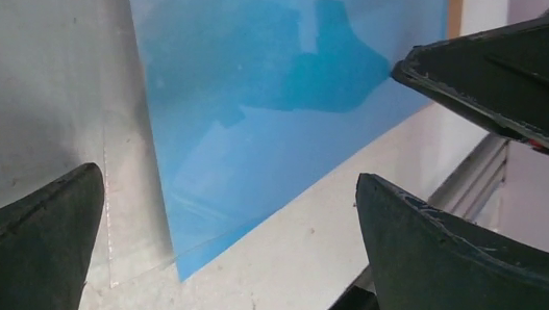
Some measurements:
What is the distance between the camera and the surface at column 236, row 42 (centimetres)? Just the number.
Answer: 19.2
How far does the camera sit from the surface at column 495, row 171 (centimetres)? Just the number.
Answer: 60.8
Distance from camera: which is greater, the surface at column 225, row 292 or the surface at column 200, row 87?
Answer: surface at column 225, row 292
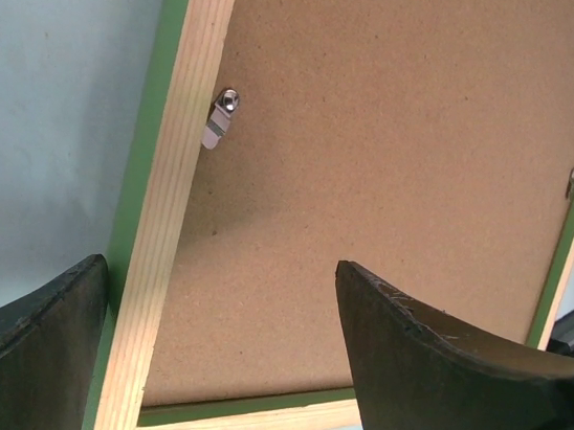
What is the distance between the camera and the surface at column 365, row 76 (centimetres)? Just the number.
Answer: 19.3
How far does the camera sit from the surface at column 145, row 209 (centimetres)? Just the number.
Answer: 13.5
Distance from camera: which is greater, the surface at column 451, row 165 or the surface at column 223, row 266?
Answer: surface at column 451, row 165
